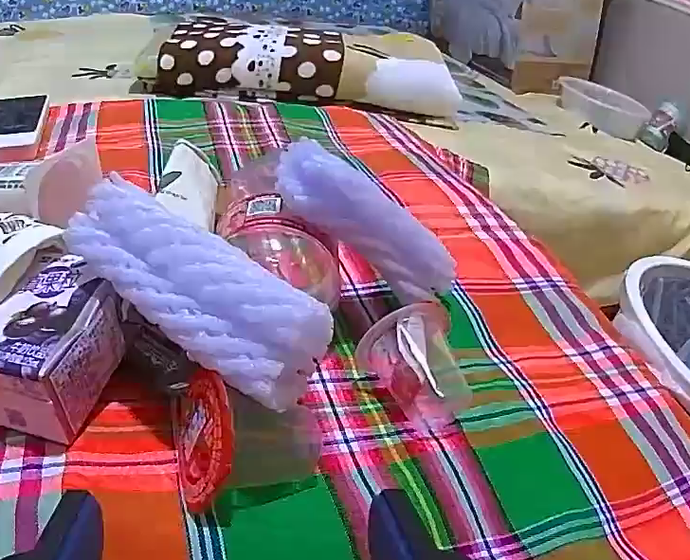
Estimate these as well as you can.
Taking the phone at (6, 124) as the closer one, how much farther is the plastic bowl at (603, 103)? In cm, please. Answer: 75.2 centimeters.
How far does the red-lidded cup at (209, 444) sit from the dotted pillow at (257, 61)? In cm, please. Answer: roughly 77.7 centimeters
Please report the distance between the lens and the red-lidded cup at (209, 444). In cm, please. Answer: 17.2 centimeters from the camera.
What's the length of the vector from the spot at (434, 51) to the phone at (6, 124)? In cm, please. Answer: Looks like 76.0 centimeters.
